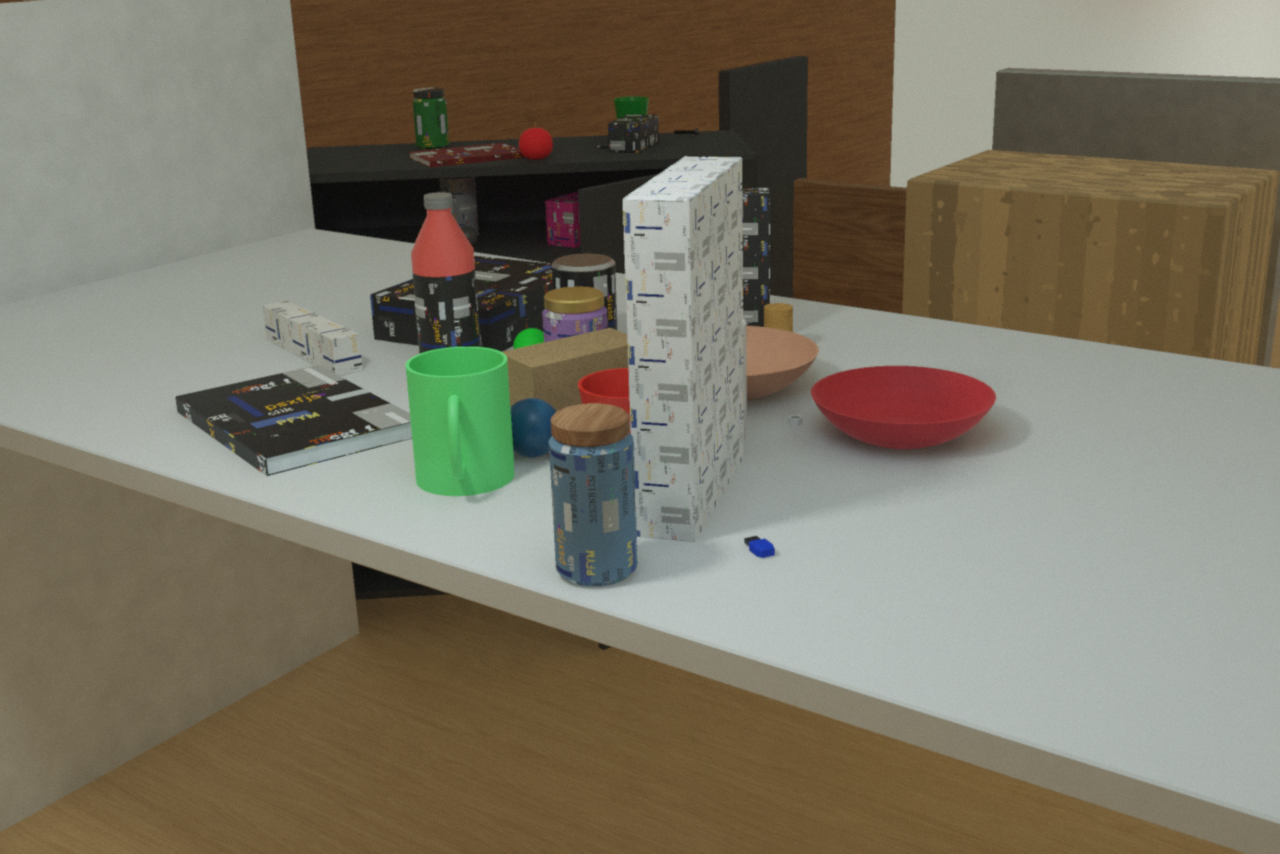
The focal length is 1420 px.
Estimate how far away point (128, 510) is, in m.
2.20
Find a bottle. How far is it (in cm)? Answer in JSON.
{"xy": [444, 280], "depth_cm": 154.2}
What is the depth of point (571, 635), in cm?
264.2
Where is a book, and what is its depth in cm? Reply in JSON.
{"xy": [295, 418], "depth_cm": 143.1}
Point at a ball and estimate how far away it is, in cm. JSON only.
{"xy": [531, 427], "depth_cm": 132.6}
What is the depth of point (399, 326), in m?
1.73
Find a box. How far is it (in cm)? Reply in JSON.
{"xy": [685, 342], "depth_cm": 110.9}
